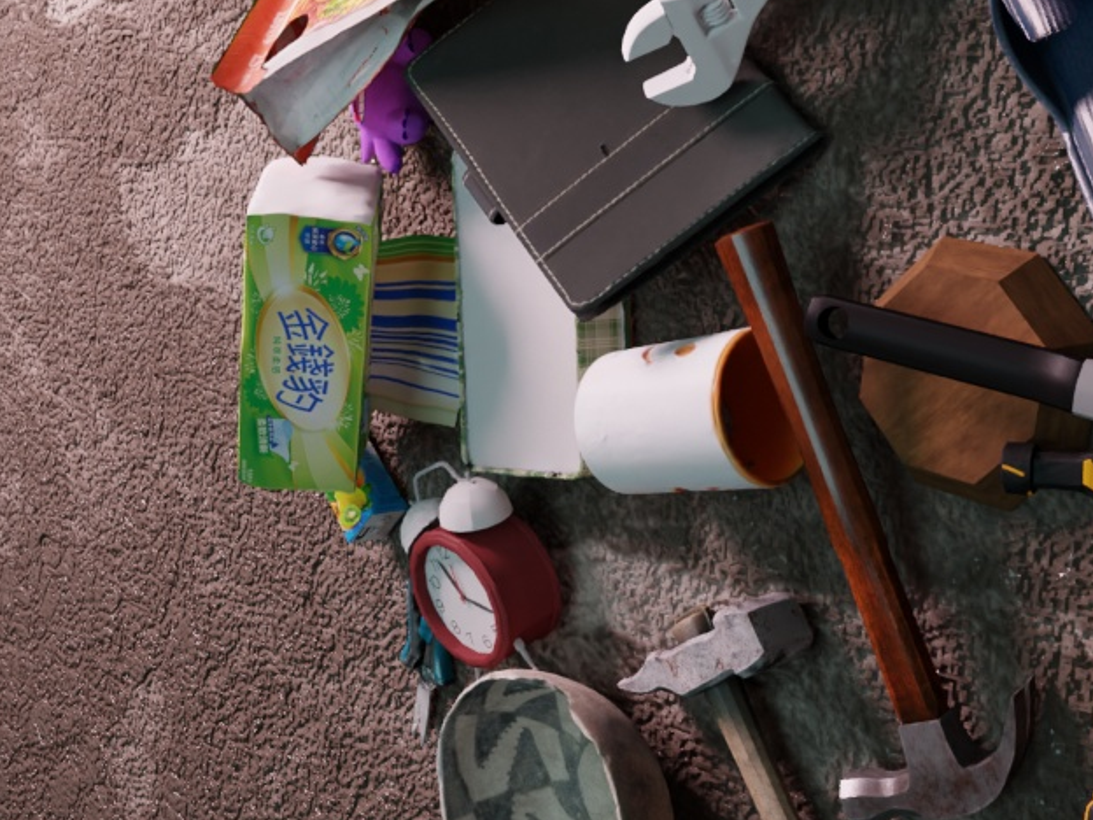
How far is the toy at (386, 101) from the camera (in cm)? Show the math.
Opposite edges: (421, 29), (387, 174)
Actual span ≈ 9.7 cm
Span in the image = √((421 - 387)² + (174 - 29)²) = 149 px
Focal length ≈ 1610 px
Distance from the camera = focal length · actual span / span in the image = 1610 · 9.7 / 149 = 104.8 cm
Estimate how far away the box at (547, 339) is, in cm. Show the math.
Opposite edges: (462, 160), (473, 469)
Actual span ≈ 18.5 cm
Span in the image = √((473 - 462)² + (469 - 160)²) = 309 px
Distance from the camera = focal length · actual span / span in the image = 1610 · 18.5 / 309 = 96.4 cm
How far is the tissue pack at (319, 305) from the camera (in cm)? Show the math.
Opposite edges: (319, 157), (302, 492)
Actual span ≈ 21.3 cm
Span in the image = √((319 - 302)² + (492 - 157)²) = 335 px
Distance from the camera = focal length · actual span / span in the image = 1610 · 21.3 / 335 = 102.4 cm
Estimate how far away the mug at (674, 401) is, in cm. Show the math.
Opposite edges: (574, 426), (792, 426)
Actual span ≈ 11.6 cm
Span in the image = 792 - 574 = 218 px
Distance from the camera = focal length · actual span / span in the image = 1610 · 11.6 / 218 = 85.7 cm
